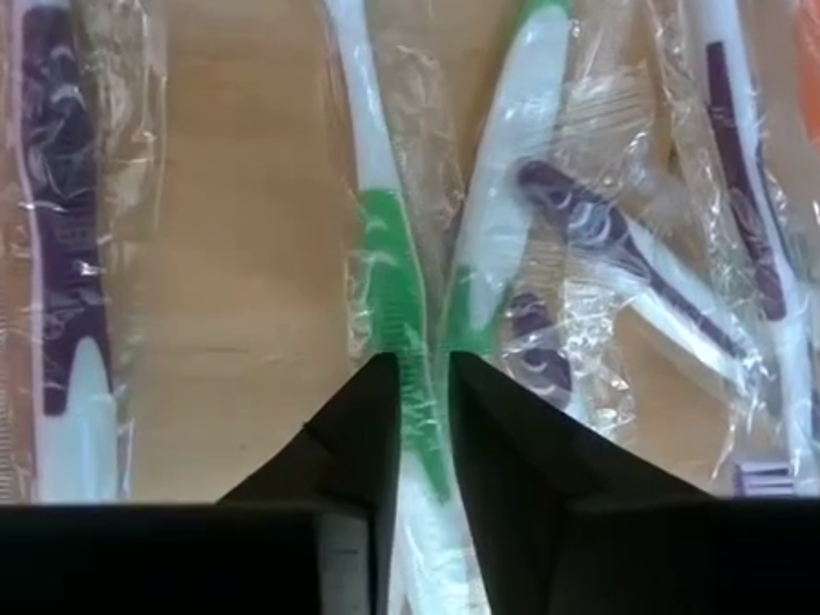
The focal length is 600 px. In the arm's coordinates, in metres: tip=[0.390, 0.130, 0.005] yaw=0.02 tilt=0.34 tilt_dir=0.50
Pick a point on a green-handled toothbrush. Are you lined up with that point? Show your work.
Green-handled toothbrush: at (393, 305)
Where the gripper would land: (409, 362)
Gap right in the picture ≈ -0.003 m
Gap up in the picture ≈ 0.011 m
Picture right, in the arm's axes = (cos(yaw), sin(yaw)) = (cos(0.02), sin(0.02)) = (1.000, 0.020)
Picture up, in the arm's axes = (-sin(yaw), cos(yaw)) = (-0.020, 1.000)
Move = gap right × picture right + gap up × picture up = -0.003 × (1.000, 0.020) + 0.011 × (-0.020, 1.000) = (-0.003, 0.011) m
Goal = tip + move = (0.390, 0.130) + (-0.003, 0.011) = (0.387, 0.141) m
Distance to move = √((-0.003)² + 0.011²) = 0.011 m
Lined up (within 0.02 m)? 0.011 < 0.02, so yes
